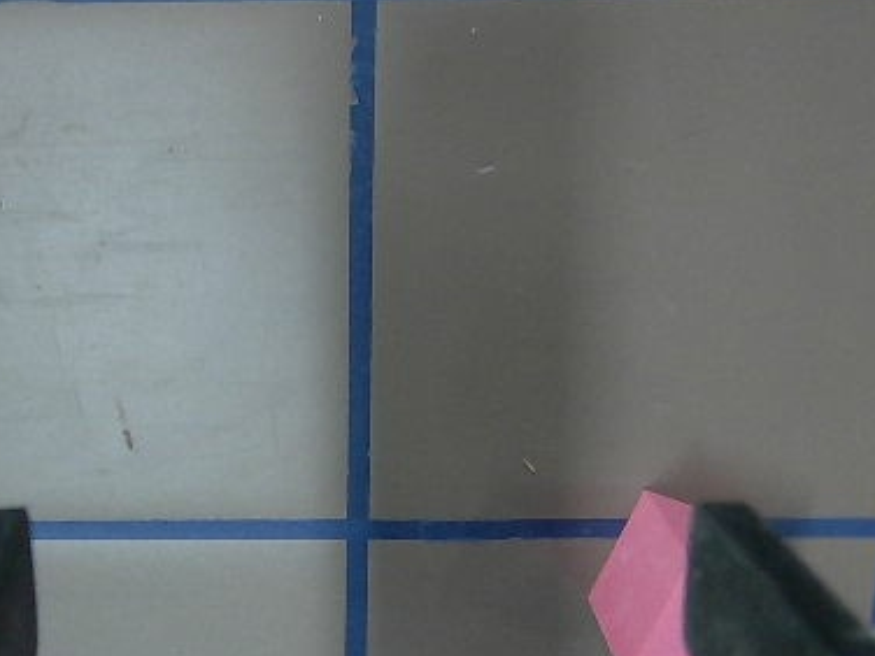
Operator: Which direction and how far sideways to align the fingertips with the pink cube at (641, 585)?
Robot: 13.2 cm right.
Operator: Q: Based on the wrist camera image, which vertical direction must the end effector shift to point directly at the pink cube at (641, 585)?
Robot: Down.
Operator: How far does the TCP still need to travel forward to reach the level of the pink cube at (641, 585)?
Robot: 26.8 cm.
